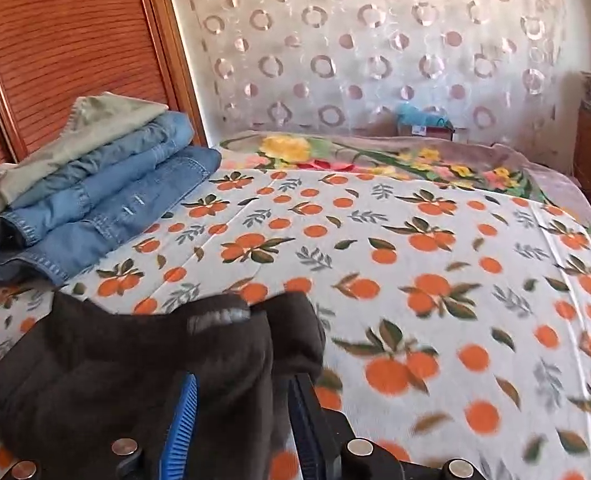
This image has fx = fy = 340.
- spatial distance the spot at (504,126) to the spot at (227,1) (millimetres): 1757
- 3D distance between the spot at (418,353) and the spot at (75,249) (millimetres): 311
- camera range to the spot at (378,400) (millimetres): 168
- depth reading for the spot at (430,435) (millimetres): 146
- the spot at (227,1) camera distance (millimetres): 1726
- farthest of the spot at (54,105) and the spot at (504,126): spot at (504,126)
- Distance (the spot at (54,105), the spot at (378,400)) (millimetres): 1033
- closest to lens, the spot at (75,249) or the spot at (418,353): spot at (418,353)
